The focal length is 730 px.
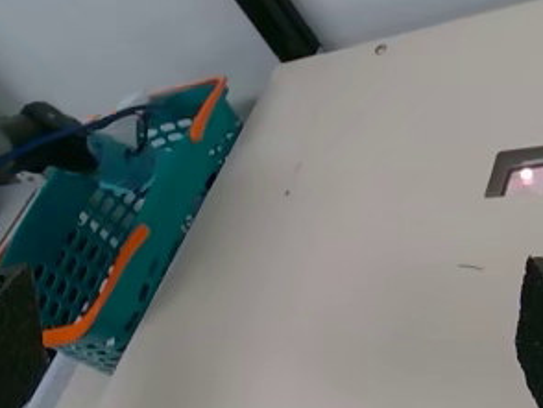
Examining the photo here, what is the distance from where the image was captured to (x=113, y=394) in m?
0.73

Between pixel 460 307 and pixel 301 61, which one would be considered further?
pixel 301 61

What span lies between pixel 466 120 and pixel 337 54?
0.848ft

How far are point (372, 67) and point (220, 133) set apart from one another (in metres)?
0.20

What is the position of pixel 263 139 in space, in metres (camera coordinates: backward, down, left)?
(-0.866, -0.074, 0.008)

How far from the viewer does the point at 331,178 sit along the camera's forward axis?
2.428ft

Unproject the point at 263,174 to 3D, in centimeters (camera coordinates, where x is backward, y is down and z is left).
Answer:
(-82.0, -3.1, 0.8)

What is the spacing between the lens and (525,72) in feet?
2.19

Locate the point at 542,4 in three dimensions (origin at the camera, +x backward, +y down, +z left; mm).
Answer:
(-718, -195, -266)

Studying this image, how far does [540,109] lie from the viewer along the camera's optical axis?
0.62 m

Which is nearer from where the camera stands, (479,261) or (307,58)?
(479,261)

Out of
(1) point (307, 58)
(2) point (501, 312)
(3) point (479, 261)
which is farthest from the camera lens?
(1) point (307, 58)

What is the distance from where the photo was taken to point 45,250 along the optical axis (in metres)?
0.97

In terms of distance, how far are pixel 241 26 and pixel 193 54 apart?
116 mm

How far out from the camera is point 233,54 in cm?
105.4

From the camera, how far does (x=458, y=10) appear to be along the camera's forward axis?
2.729 feet

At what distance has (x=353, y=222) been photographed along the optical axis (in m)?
0.68

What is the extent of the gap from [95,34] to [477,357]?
2.796 feet

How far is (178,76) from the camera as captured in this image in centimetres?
114.9

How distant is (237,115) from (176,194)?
0.22 metres

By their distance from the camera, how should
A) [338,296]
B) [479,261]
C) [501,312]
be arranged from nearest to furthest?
[501,312] < [479,261] < [338,296]

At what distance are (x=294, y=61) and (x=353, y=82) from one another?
5.42 inches

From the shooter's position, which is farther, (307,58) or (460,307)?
(307,58)
